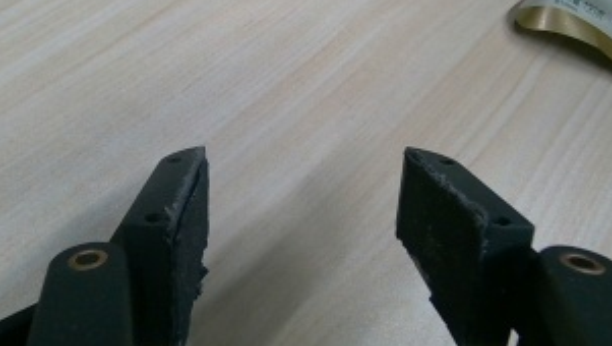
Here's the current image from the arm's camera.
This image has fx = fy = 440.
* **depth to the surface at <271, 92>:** 0.148m.
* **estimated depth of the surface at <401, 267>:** 0.138m.
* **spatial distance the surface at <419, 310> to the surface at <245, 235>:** 0.056m.
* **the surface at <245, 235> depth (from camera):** 0.129m.
